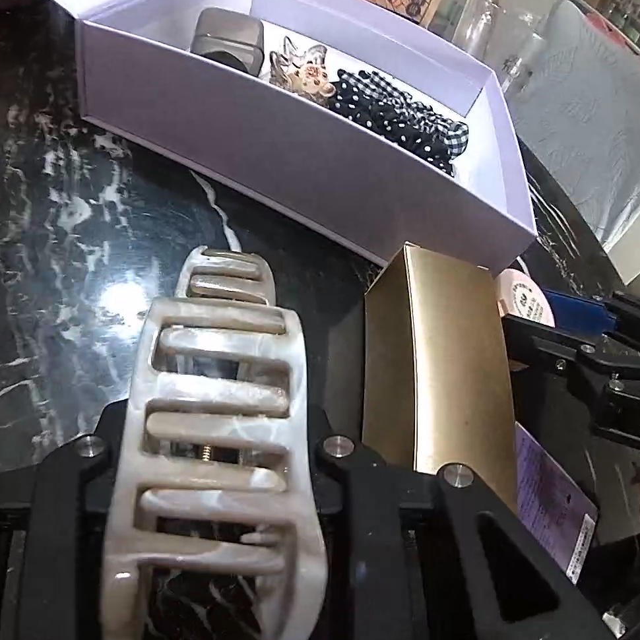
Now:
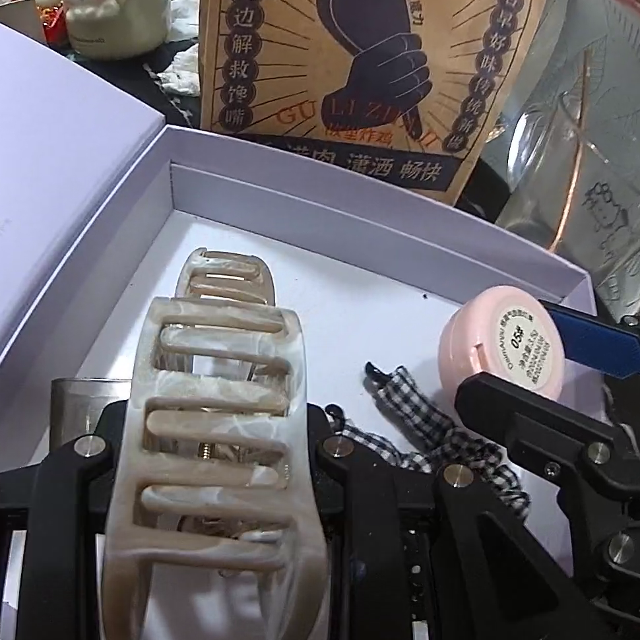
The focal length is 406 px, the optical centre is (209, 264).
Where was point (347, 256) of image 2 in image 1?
[348, 49]
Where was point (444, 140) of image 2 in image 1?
[406, 6]
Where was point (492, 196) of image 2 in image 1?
hidden
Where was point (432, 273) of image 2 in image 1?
[397, 63]
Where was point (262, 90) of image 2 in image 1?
out of view
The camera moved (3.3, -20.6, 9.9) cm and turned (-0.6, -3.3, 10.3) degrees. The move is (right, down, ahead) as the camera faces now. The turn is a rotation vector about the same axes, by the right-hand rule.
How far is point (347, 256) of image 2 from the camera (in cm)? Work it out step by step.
Match in image 1: (348, 49)
Lens distortion: too large to triangulate
Estimated depth ≈ 19.5 cm
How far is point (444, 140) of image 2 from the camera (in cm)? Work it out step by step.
Match in image 1: (406, 6)
Lens distortion: too large to triangulate
Estimated depth ≈ 17.3 cm
